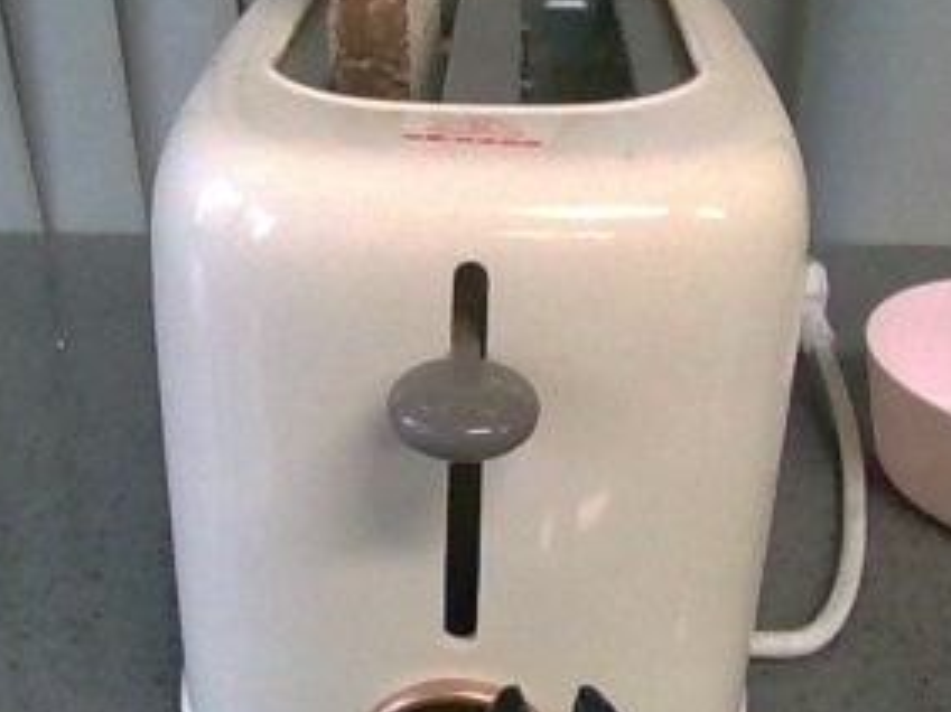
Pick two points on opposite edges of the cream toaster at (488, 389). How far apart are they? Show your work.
Real size ≈ 11.7 cm
Edge pixels: (162, 389), (788, 389)
Size in the image = 788 - 162 = 626 px
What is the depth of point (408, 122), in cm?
23.8
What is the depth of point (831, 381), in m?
0.470
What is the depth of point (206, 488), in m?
0.254
